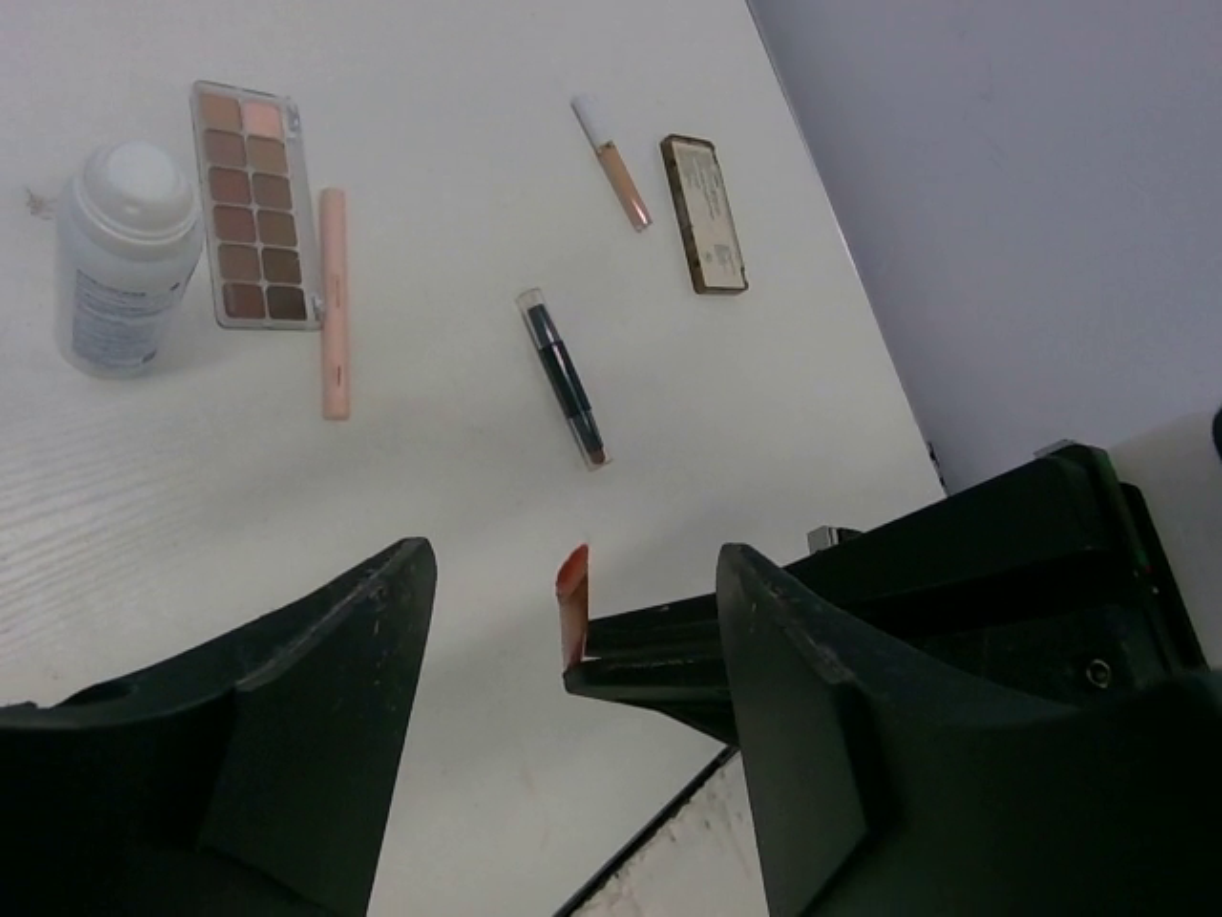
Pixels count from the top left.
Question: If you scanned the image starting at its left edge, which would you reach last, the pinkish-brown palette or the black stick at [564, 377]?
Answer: The black stick.

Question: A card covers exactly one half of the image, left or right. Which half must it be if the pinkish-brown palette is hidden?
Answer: Left.

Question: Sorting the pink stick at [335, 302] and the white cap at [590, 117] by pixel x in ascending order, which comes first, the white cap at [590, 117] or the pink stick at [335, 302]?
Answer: The pink stick.

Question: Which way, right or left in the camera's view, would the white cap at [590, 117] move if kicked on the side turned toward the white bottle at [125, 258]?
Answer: Right.

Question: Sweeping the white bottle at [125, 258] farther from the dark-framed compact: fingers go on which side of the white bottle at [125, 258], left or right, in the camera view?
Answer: Right.

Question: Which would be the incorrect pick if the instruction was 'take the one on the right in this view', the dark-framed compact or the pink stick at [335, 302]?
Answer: The pink stick.

